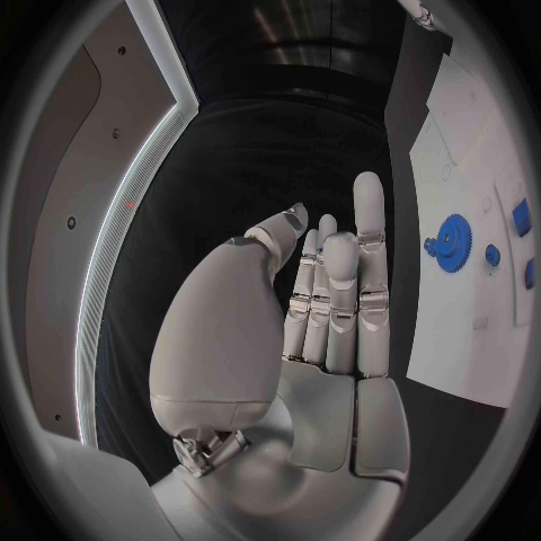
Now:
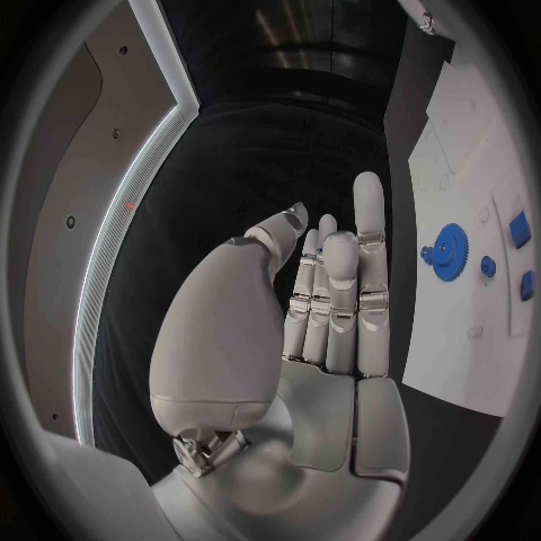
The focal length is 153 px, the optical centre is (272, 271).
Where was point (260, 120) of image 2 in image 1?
[260, 117]
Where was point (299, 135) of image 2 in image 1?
[299, 132]
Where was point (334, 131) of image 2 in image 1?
[334, 127]
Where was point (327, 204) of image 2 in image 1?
[327, 203]
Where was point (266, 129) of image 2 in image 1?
[266, 126]
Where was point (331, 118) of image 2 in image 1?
[332, 115]
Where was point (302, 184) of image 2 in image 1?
[303, 180]
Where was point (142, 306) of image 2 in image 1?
[143, 305]
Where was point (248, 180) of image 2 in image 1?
[249, 178]
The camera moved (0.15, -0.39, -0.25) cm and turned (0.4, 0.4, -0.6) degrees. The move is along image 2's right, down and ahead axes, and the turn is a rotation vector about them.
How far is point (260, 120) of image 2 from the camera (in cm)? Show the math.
In image 1: (260, 117)
Lens distortion: small
Without the rotation = (260, 117) rotated by (-0.4, -0.4, 0.6) degrees = (261, 119)
Shift in x = 261 - 260 = 1 px, too small to triangulate
Depth by eye ≈ 66.7 cm
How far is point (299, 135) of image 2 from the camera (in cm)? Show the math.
In image 1: (299, 132)
Lens distortion: too large to triangulate
Depth by eye ≈ 56.9 cm
